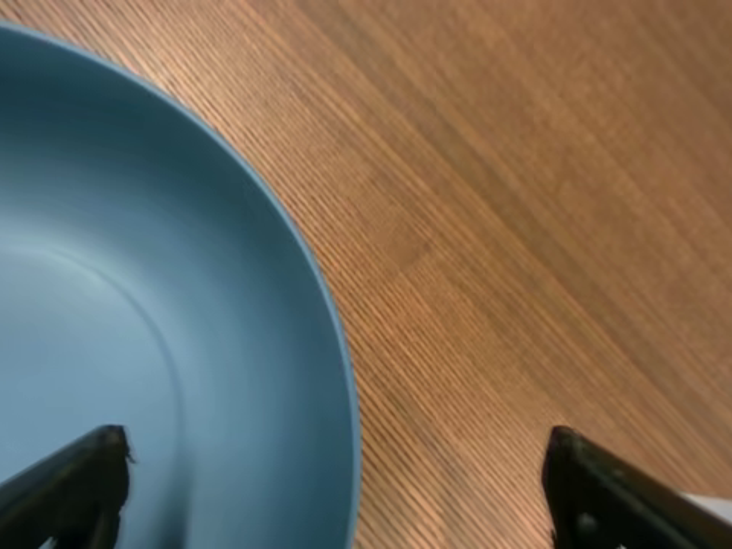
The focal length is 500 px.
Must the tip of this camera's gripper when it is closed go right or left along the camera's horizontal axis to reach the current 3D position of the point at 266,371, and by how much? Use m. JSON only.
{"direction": "left", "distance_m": 0.024}

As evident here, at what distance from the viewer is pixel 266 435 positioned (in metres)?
0.14

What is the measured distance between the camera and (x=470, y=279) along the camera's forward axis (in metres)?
0.19

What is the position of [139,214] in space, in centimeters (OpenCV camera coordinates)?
(-6.9, -1.8, 14.6)

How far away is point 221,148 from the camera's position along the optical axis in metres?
0.12

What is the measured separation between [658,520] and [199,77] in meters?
0.18

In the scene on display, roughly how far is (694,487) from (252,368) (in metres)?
0.19

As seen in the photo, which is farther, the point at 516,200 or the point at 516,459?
the point at 516,200

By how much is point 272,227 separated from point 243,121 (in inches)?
2.53

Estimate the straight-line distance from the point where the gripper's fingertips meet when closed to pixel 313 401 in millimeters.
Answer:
39

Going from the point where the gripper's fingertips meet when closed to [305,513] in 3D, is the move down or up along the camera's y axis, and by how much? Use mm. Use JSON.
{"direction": "down", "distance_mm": 28}

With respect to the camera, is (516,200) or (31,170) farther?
(516,200)

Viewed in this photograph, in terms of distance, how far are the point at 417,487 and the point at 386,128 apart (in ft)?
0.43

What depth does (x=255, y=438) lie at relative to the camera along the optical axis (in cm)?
14.5

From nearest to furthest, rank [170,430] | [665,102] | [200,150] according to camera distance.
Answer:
1. [200,150]
2. [170,430]
3. [665,102]

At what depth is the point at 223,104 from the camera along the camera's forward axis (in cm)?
17.3

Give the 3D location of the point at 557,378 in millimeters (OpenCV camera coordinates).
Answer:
(75, 41, 199)

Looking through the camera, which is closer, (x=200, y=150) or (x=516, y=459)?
(x=200, y=150)

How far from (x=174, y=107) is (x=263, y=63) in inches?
2.74

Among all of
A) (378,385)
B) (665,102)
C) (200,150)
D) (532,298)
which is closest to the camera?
(200,150)

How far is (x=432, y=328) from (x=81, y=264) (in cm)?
12.0

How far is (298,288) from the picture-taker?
132 millimetres

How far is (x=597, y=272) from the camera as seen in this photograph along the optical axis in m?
0.21

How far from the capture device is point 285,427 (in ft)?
0.46

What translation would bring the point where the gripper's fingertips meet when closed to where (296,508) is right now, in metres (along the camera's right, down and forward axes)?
(-0.013, 0.028, 0.035)

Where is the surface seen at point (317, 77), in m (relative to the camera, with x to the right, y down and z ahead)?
(-0.018, -0.075, 0.188)

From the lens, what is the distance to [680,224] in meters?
0.24
